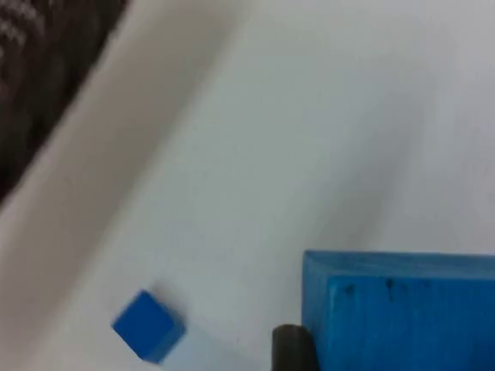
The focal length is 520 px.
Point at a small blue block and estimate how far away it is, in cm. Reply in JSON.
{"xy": [147, 326], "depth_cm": 31.0}
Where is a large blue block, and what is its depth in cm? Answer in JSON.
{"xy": [400, 323], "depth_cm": 8.9}
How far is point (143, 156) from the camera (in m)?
0.383
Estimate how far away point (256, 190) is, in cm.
36.0
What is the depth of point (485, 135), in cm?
34.9
